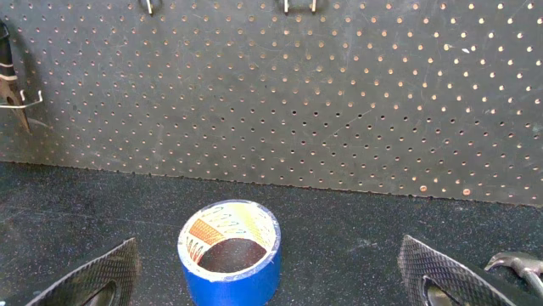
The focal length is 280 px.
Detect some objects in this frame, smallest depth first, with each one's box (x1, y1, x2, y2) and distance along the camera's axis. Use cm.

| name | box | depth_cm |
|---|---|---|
| blue tape roll | [178, 200, 281, 306] | 21.6 |
| metal hammer | [484, 252, 543, 299] | 25.5 |
| black pegboard | [0, 0, 543, 205] | 30.2 |

